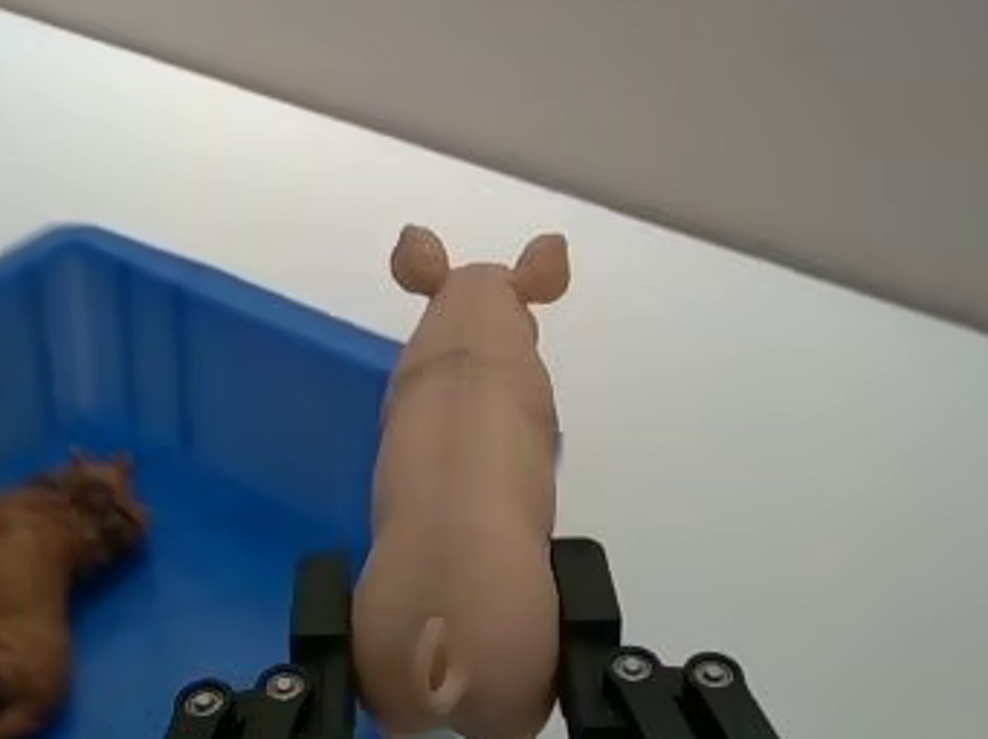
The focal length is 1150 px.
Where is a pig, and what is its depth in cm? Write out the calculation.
Location: (459, 595)
Opposite edges: (373, 514), (552, 525)
Span in the image = √((552 - 373)² + (525 - 514)²) = 179 px
Physical span ≈ 2.6 cm
Depth = focal length × physical span / span in the image = 1150 × 2.6 / 179 = 16.7 cm
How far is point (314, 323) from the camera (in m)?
0.333
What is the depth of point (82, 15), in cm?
68.1
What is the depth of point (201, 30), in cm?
64.6
